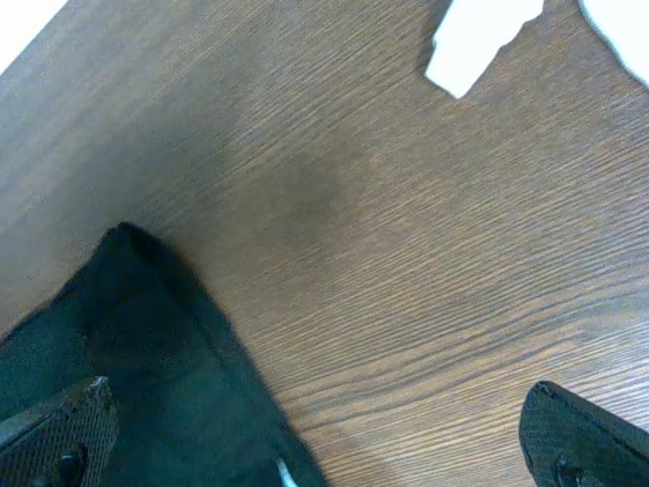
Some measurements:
[INFO] gripper tip distance to the black fabric located at 130,326 (centimeters): 29.5
